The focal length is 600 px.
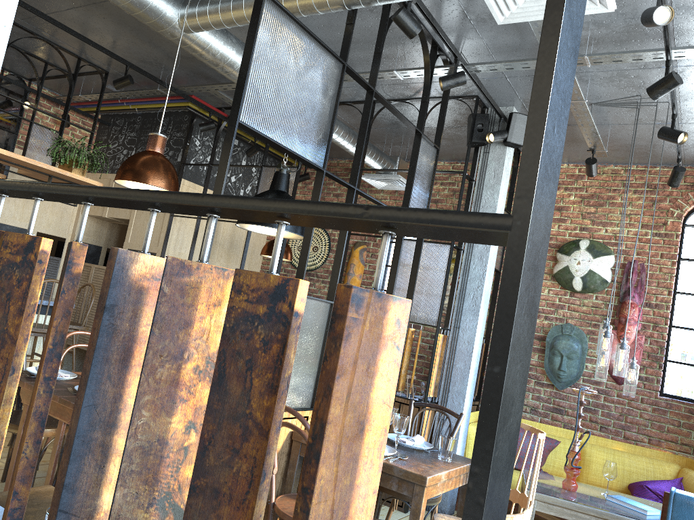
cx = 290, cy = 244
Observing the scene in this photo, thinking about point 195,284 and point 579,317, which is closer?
point 195,284

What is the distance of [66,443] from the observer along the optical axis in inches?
19.7

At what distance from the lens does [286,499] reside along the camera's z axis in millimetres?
2857

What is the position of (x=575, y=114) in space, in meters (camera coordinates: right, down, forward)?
(2.15, -0.98, 4.50)

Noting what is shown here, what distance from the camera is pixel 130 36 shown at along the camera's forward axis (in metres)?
5.04

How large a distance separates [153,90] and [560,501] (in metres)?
4.89

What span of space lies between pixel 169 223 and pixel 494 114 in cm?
354

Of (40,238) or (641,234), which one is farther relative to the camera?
(641,234)

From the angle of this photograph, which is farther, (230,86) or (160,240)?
(160,240)

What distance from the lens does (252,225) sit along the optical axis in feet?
15.1

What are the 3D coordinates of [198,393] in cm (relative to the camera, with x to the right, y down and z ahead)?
(-7, 12, 48)

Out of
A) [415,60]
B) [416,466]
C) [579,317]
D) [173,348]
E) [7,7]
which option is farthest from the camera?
[579,317]

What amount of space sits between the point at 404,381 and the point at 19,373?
14.4ft

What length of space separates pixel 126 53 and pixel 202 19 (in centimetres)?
209

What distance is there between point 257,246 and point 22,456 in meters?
7.38

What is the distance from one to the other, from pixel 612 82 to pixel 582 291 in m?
2.24

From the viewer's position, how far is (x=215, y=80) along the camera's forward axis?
571 centimetres

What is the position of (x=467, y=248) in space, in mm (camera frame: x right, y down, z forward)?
(1456, 29, 4893)

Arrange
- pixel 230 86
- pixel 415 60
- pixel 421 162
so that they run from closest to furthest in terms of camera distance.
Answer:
pixel 421 162
pixel 415 60
pixel 230 86

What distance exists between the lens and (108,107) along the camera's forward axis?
703cm

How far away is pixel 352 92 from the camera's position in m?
5.31

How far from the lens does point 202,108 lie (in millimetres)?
6066

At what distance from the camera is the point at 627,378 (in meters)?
4.08
